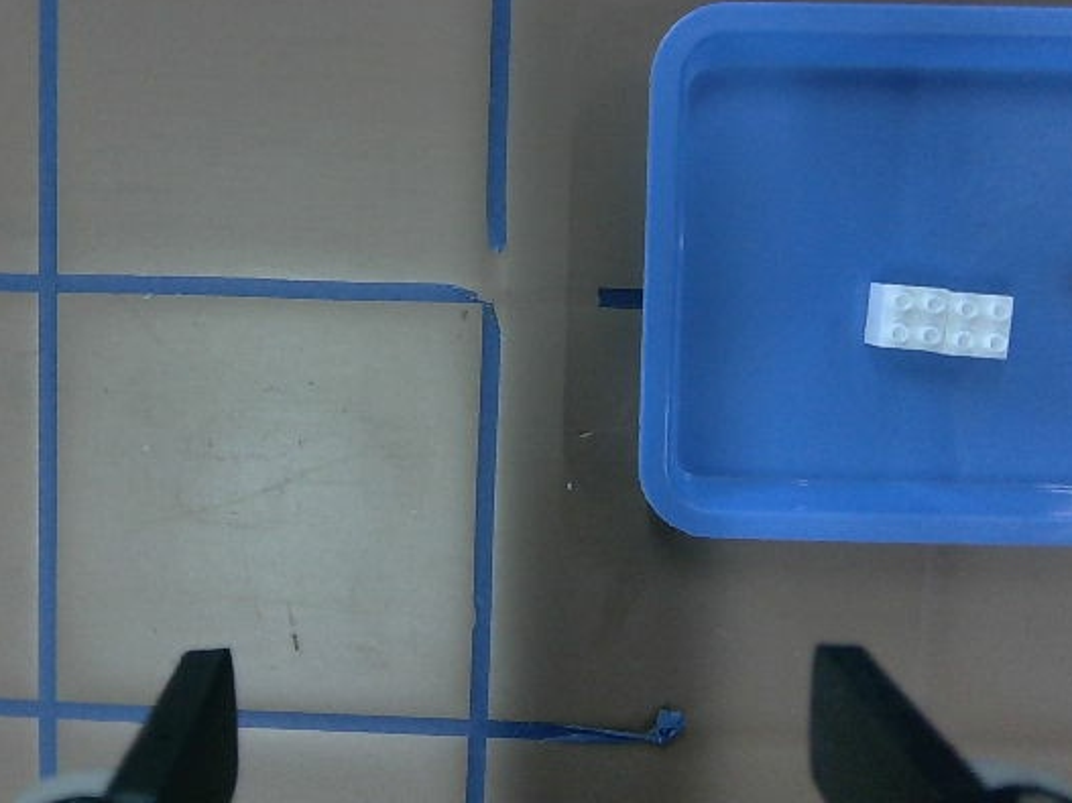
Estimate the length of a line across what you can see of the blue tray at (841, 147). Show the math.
Physical size ≈ 26.3 cm
Edge pixels: (869, 538), (879, 6)
Apparent size = √((879 − 869)² + (538 − 6)²) = 532 px
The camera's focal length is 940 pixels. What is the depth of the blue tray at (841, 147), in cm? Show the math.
Depth = focal length × physical size ÷ apparent size = 940 × 26.3 ÷ 532 = 46.5 cm
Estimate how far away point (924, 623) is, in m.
0.509
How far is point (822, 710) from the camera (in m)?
0.141
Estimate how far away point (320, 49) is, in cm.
50.0
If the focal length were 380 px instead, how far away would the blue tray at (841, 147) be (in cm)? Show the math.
Depth = focal length × physical size ÷ apparent size = 380 × 26.3 ÷ 532 = 18.8 cm
